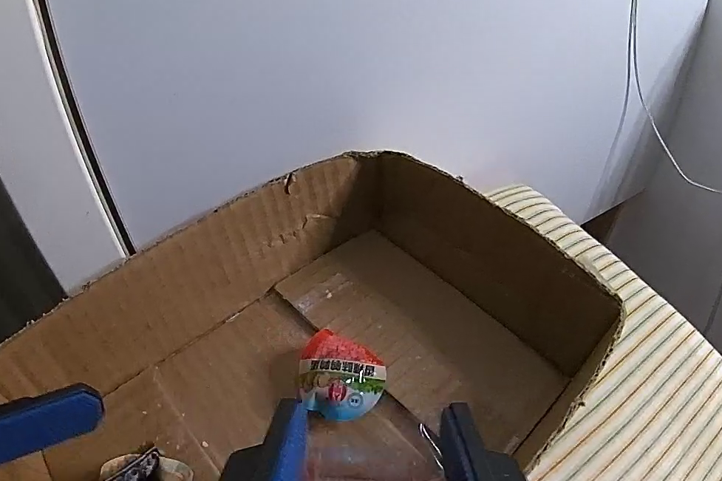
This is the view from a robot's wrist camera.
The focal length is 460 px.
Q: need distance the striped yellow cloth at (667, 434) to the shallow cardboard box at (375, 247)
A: roughly 200mm
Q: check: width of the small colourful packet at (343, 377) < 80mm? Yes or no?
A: yes
